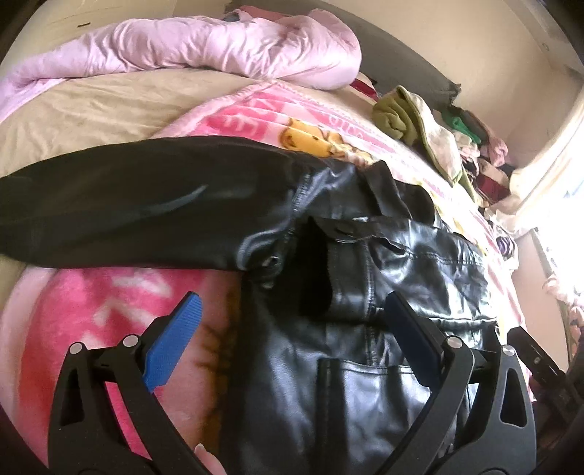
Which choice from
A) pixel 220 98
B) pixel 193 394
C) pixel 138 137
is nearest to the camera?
pixel 193 394

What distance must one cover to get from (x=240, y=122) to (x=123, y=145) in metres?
0.18

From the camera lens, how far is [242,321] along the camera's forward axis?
0.456ft

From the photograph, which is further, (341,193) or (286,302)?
(341,193)

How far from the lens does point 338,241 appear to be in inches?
7.37

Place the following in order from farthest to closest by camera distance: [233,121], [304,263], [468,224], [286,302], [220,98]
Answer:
[468,224]
[220,98]
[233,121]
[304,263]
[286,302]

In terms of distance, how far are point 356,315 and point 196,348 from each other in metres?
0.12

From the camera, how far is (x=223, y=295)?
6.25 inches

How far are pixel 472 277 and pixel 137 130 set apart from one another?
1.888ft

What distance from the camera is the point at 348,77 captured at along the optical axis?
31.21 inches

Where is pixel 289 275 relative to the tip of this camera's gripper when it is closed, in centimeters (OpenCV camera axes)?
(-0.2, -0.1, 5.0)

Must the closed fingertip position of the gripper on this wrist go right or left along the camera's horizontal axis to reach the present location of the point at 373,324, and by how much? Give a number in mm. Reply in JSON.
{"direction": "right", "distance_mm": 74}

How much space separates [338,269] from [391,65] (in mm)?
1978

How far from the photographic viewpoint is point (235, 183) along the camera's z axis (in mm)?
194

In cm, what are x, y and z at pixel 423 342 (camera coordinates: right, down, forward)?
(5.0, 4.1, 6.8)

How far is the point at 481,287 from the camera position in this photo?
11.02 inches

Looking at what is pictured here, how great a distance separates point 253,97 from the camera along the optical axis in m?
0.40

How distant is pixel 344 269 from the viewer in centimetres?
17.3

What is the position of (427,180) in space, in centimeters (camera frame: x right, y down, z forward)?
(39.0, -15.2, 55.3)

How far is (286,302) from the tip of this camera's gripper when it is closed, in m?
0.04

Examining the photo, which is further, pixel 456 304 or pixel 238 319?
pixel 456 304

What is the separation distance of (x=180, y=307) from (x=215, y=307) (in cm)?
6.3

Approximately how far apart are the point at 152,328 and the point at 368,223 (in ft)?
0.67

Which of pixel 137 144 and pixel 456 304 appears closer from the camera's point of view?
pixel 137 144

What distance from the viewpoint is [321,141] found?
361mm

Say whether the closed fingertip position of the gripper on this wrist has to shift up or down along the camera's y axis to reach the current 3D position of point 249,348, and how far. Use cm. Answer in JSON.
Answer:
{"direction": "down", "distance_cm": 3.6}

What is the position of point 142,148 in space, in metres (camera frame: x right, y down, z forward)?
(-0.154, -0.087, 0.184)
